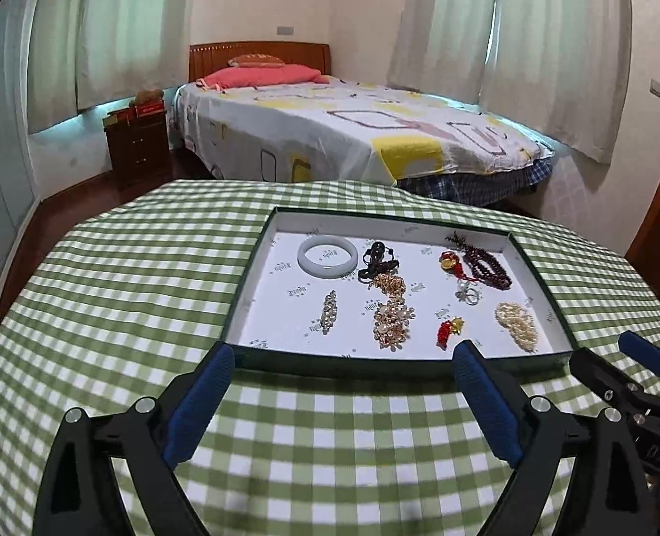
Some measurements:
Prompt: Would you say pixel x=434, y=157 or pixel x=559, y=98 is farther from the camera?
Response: pixel x=559, y=98

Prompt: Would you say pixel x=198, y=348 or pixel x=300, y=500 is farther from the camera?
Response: pixel x=198, y=348

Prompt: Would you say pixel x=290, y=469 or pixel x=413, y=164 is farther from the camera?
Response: pixel x=413, y=164

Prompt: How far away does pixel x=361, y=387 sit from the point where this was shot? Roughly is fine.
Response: approx. 22 centimeters

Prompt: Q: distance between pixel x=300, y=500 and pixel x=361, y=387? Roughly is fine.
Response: approx. 10 centimeters

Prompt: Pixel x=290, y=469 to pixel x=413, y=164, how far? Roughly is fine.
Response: approx. 59 centimeters

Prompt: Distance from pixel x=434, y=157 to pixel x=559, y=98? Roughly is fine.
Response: approx. 123 centimeters

